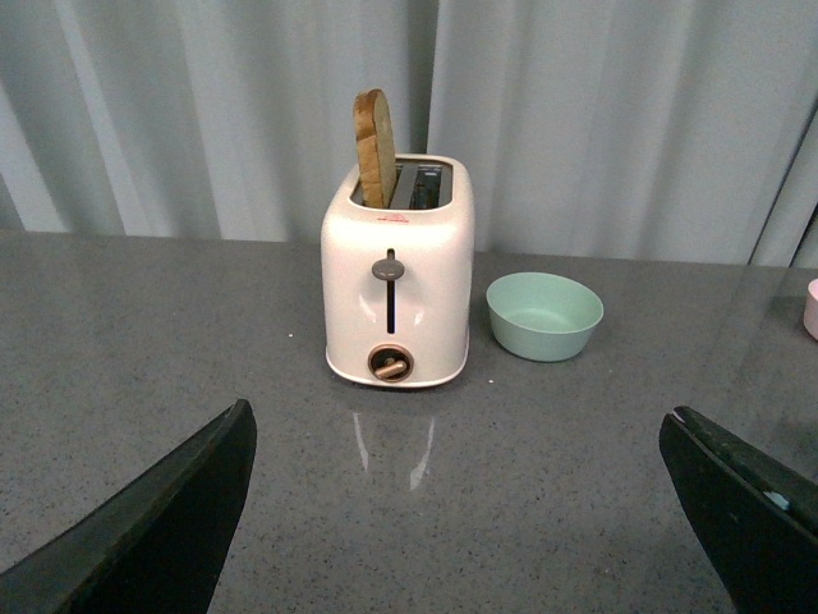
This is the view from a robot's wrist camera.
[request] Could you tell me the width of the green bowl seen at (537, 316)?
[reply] 11.3 centimeters
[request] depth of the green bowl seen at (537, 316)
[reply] 58.4 centimeters
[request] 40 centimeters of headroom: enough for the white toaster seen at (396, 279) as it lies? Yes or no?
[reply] yes
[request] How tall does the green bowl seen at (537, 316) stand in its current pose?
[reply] 4.7 centimeters
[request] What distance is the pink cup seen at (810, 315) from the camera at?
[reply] 57.6 centimeters
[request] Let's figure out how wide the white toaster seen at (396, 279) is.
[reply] 12.2 centimeters
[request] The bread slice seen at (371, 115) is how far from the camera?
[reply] 42.5 centimeters
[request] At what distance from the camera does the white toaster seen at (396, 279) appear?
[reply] 39.8 centimeters
